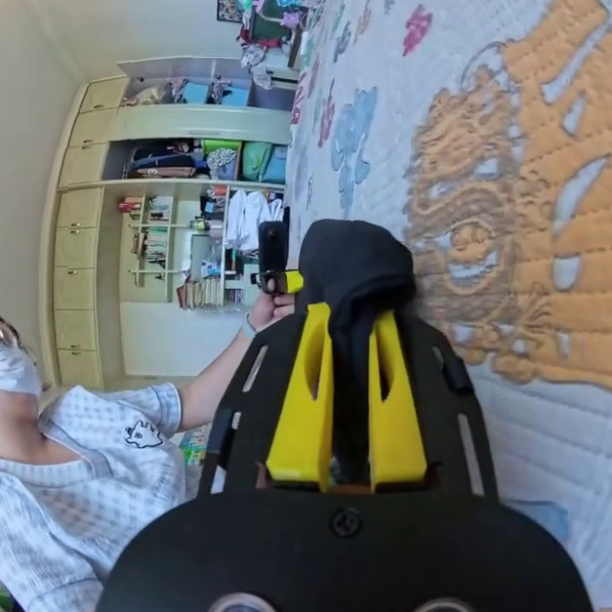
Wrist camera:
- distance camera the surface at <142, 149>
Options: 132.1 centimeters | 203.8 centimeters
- 203.8 centimeters
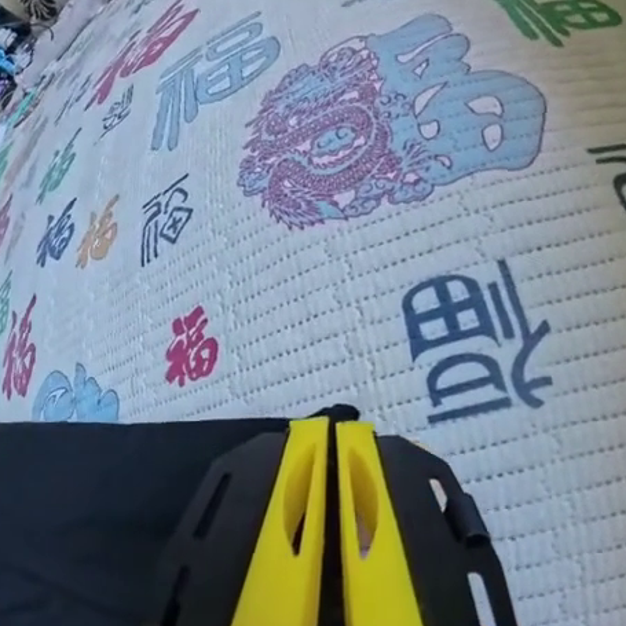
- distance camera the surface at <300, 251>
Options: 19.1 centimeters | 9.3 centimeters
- 19.1 centimeters
